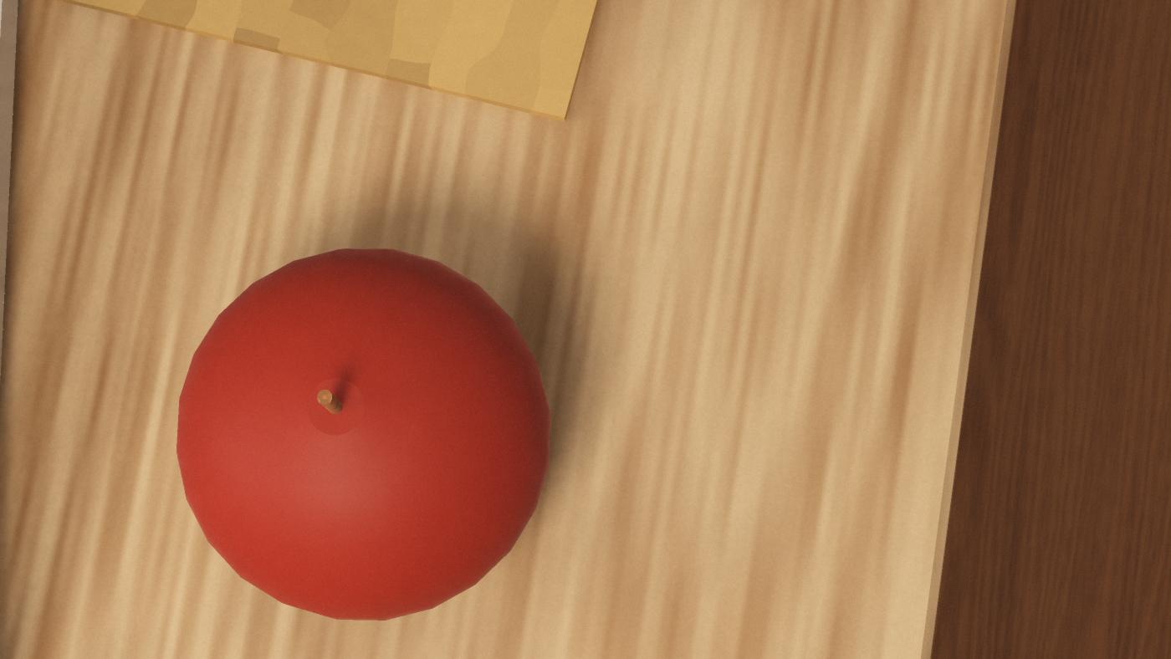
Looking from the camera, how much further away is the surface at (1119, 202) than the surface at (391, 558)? About 101.5 cm.
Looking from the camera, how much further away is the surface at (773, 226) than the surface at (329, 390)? About 6.5 cm.
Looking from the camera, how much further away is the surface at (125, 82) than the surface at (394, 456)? About 8.0 cm.
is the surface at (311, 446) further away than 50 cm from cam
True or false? False.
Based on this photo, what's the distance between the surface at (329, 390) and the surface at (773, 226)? About 10.7 cm.
